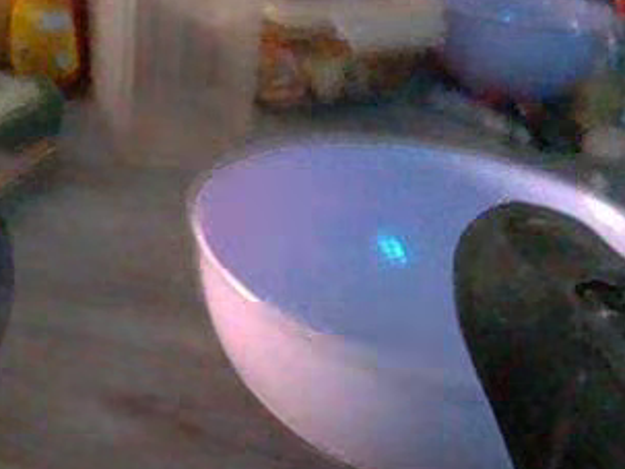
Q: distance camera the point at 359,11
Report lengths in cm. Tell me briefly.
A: The distance between the lens and the point at 359,11 is 49.6 cm.
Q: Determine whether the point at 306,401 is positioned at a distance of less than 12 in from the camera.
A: yep
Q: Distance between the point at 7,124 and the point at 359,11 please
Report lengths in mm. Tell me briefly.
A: The real-world distance between the point at 7,124 and the point at 359,11 is approximately 215 mm.
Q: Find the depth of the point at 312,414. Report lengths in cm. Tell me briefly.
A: The point at 312,414 is at a depth of 22.1 cm.
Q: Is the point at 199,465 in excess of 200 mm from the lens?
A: yep
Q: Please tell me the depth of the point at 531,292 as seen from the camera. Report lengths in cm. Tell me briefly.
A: Measured from the camera, the point at 531,292 is 8.8 cm away.
